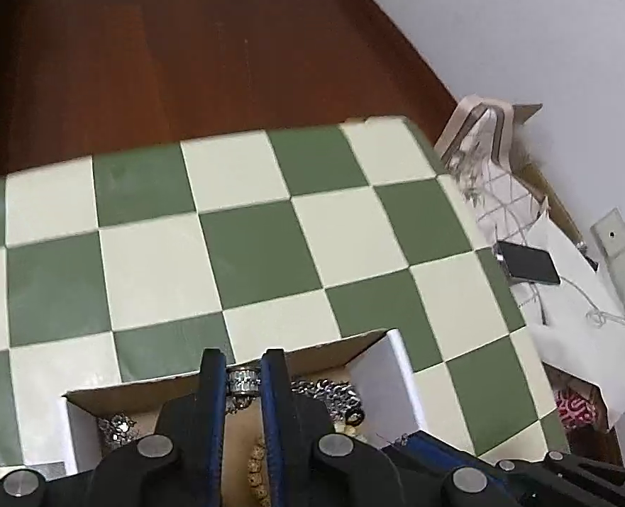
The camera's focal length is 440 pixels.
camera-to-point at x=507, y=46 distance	0.89 m
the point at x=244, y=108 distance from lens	1.01 m
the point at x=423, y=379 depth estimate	0.31 m
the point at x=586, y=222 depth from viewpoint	0.81 m
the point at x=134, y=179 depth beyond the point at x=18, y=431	0.11 m
